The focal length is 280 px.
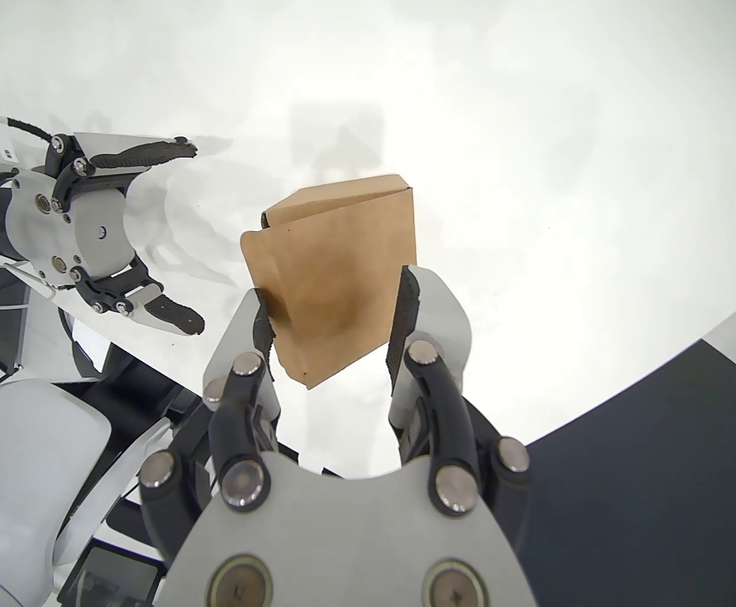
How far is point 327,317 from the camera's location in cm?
13.6

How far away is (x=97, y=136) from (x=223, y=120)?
0.104 m

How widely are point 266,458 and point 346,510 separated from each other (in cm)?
2.1

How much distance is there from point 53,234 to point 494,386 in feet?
1.264

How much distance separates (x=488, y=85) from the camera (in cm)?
17.9

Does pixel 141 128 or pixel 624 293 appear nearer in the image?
pixel 141 128

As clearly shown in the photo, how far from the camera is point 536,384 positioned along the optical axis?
305 millimetres

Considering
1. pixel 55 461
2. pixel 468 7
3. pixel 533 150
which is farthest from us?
pixel 55 461

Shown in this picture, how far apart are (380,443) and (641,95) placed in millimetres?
417

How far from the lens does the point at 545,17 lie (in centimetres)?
15.7

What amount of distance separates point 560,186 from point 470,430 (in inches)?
8.67

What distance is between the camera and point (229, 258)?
24.8 cm

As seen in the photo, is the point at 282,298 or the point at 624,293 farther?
the point at 624,293

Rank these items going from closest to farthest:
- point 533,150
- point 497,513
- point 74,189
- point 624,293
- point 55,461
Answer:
1. point 497,513
2. point 74,189
3. point 533,150
4. point 624,293
5. point 55,461

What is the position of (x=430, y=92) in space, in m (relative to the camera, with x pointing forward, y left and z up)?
(0.183, -0.043, 0.144)

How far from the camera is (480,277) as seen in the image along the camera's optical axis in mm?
248

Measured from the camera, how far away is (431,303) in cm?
10.3

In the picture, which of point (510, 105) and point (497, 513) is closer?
point (497, 513)

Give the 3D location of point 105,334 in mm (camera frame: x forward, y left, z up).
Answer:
(297, 302, -36)

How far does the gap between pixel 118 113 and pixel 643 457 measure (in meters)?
0.583

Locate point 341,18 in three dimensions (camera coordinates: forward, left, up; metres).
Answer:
(0.163, 0.017, 0.184)

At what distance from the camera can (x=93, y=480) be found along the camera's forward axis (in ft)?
1.047

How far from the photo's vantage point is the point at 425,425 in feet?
0.242
